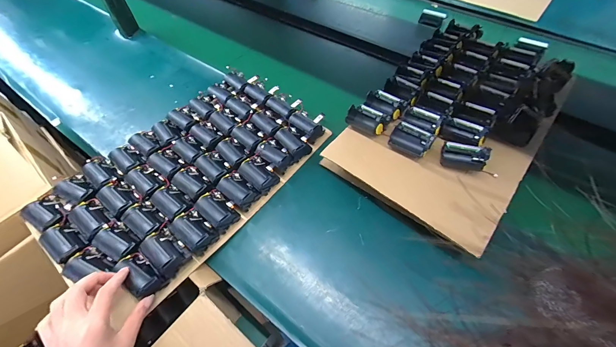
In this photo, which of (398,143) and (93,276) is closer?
(93,276)

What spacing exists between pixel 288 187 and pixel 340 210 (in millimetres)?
109

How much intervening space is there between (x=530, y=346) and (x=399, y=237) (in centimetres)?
22.1

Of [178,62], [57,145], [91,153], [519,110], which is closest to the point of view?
[519,110]

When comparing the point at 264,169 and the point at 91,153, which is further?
the point at 91,153

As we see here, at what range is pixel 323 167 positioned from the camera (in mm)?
560

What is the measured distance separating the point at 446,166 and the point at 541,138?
0.196 m

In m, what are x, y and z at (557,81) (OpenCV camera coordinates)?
(0.477, -0.177, 0.538)

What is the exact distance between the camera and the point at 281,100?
0.617 meters

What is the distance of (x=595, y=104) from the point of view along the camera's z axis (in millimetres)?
690

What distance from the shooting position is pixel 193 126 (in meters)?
0.591

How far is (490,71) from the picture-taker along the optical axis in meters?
0.584

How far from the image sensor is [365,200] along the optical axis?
523 mm

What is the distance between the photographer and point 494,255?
0.458 metres

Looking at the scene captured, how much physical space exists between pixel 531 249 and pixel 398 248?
0.211m

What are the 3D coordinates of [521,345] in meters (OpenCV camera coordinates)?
(0.301, 0.241, 0.396)

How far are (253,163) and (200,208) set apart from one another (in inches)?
4.86

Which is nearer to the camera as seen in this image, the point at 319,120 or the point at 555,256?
the point at 555,256

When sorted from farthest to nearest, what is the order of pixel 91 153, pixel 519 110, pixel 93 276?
pixel 91 153 → pixel 519 110 → pixel 93 276

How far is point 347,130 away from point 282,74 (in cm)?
29.8

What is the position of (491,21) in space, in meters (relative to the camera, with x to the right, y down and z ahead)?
(0.516, -0.429, 0.794)

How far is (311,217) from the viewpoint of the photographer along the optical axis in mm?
526

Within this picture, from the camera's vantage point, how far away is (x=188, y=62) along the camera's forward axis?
0.753 m
